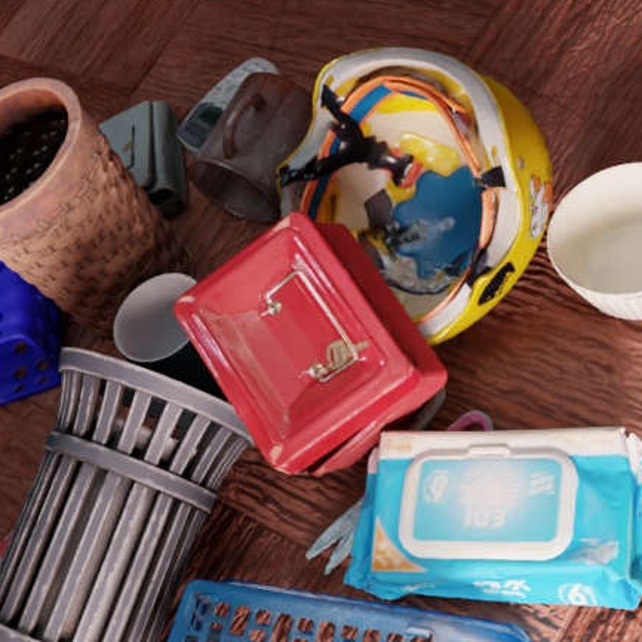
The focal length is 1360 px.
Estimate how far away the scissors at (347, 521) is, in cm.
102.6
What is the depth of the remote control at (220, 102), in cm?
129.8
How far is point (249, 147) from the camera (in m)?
1.15
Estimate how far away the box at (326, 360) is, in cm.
99.2
